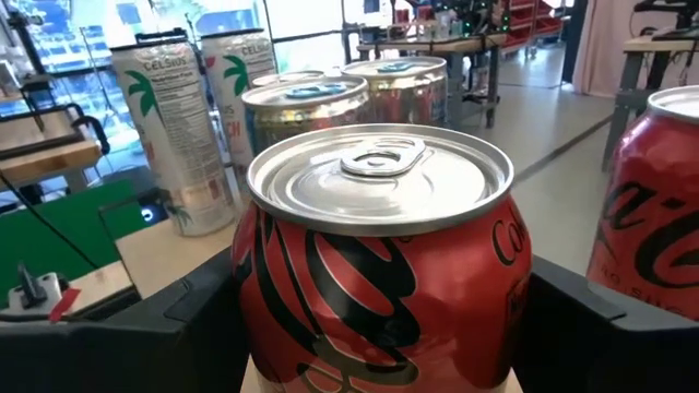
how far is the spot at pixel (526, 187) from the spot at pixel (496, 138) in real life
0.926 m

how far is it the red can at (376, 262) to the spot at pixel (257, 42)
0.268 m

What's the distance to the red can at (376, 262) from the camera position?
0.062 m

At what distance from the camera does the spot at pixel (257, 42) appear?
0.282 m

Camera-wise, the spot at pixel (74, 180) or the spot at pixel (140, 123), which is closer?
the spot at pixel (140, 123)

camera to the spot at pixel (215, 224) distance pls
0.308 m

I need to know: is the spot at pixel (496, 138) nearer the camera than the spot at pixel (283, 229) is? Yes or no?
no

